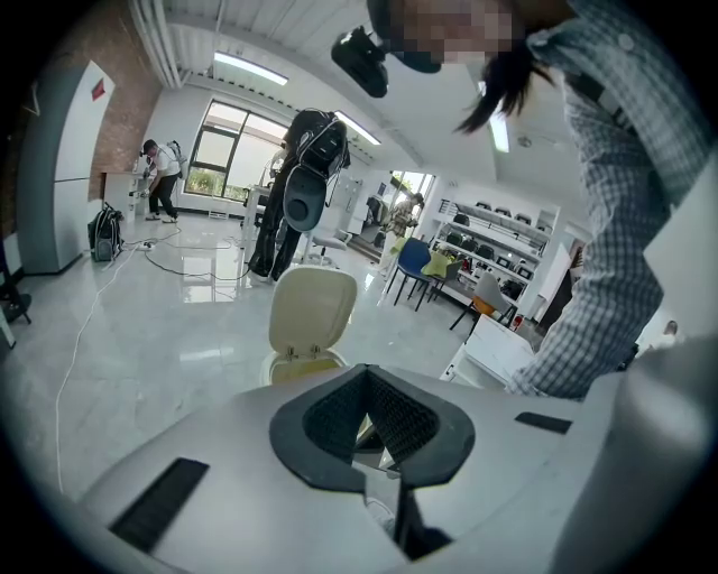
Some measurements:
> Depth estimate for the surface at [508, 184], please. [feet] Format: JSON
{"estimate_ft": 8}
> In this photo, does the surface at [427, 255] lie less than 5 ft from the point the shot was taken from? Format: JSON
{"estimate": false}
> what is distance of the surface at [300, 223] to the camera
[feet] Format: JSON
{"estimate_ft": 4}
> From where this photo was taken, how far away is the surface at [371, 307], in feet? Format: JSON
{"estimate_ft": 6}
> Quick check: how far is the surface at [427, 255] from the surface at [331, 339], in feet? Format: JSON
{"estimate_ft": 7}
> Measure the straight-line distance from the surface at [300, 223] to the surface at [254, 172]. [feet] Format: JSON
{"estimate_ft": 13}
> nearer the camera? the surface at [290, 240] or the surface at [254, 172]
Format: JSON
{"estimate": "surface at [290, 240]"}
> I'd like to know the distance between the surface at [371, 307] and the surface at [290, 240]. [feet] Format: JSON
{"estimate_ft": 3}
